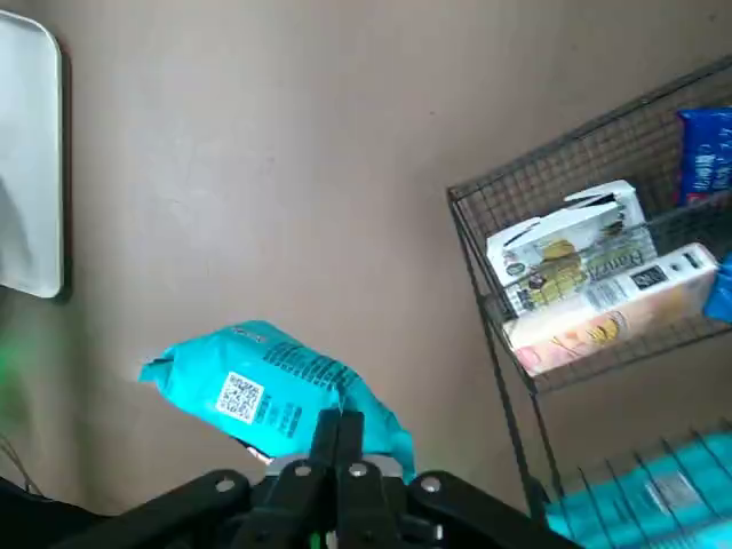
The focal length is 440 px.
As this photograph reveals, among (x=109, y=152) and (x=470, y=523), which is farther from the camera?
(x=109, y=152)

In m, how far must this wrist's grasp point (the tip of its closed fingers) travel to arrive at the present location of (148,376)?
0.08

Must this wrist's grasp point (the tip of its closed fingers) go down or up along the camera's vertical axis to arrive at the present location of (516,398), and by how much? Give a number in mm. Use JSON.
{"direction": "down", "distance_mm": 113}

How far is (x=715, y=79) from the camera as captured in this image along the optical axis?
0.43 metres

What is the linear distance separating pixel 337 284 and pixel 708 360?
47.3 cm

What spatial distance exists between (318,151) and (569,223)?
0.29 meters

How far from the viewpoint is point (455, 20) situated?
0.46m

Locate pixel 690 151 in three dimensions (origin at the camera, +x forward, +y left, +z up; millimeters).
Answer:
(421, -309, 120)

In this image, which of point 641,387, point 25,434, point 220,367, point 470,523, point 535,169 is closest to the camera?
point 470,523

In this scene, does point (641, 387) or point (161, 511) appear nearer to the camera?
point (161, 511)

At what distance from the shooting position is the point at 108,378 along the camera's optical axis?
0.72m

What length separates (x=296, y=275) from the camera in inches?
23.48

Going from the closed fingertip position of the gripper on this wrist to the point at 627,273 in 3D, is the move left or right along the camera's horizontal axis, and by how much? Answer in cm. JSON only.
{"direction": "right", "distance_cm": 20.6}

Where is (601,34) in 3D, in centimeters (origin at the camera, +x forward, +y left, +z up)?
(43.9, -23.3, 24.2)

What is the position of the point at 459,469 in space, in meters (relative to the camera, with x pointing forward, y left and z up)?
(0.672, -0.140, -0.295)

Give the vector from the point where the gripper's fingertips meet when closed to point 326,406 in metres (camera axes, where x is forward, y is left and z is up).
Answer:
(-0.004, 0.006, 0.010)

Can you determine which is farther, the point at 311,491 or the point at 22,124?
the point at 22,124

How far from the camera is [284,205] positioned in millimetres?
564

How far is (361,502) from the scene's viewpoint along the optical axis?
93 millimetres

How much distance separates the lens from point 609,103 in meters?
0.46

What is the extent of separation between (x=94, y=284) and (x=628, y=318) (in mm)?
691

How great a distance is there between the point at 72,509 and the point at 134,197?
0.70 metres

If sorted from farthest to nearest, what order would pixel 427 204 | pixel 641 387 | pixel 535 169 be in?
pixel 641 387, pixel 427 204, pixel 535 169

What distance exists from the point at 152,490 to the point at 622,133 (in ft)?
3.05

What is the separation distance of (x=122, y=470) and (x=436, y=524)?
0.90 meters

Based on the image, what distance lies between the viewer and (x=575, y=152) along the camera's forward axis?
479 mm

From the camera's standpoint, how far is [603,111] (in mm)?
462
